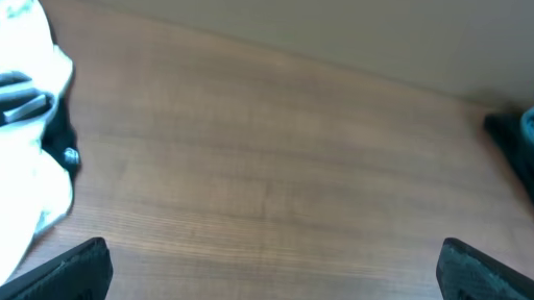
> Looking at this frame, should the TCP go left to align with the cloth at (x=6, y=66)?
Yes.
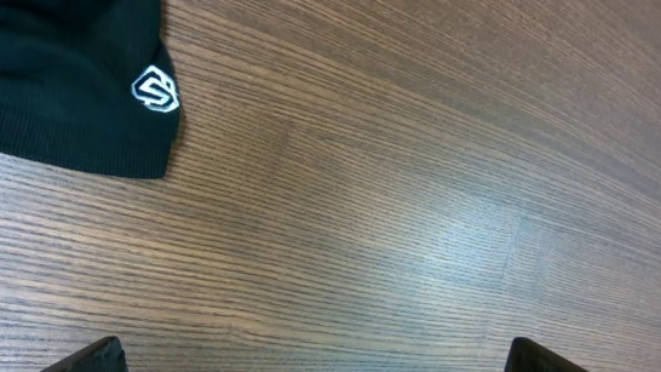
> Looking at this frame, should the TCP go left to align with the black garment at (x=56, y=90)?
Yes.
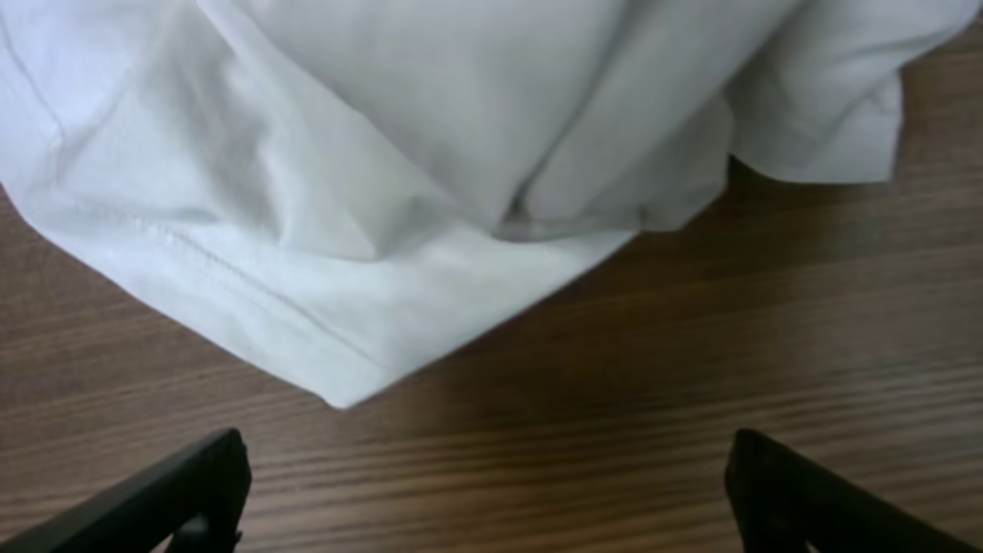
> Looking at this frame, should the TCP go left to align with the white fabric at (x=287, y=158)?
Yes.
